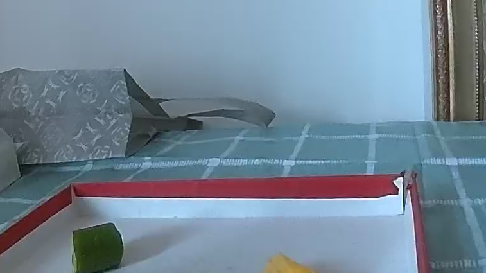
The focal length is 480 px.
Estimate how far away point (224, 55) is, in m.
0.859
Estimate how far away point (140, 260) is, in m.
0.353
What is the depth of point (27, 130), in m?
0.602
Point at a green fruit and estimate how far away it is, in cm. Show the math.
Location: (97, 248)
Edge pixels: (91, 226), (101, 272)
Size in pixels = sqrt((101 - 91)^2 + (272 - 226)^2) = 47 px
Real size: about 3.4 cm
Depth = focal length * real size / size in pixels = 480 * 3.4 / 47 = 34.7 cm
